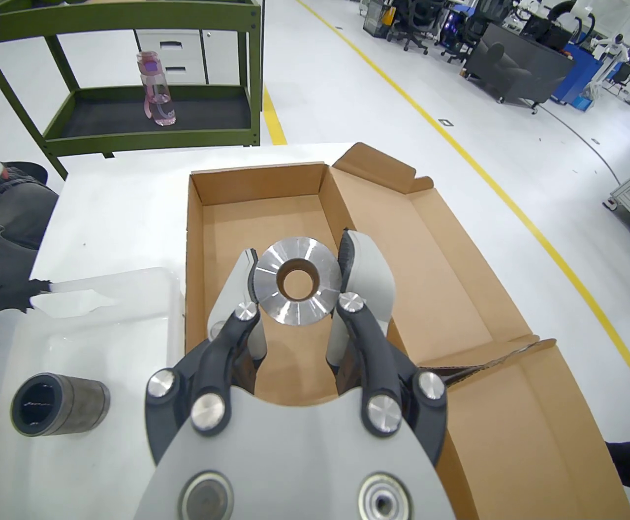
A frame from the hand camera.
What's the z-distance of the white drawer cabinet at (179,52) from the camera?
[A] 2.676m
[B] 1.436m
B
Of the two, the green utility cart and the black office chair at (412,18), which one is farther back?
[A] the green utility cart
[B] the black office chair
B
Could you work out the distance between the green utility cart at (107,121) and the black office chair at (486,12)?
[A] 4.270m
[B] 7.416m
A
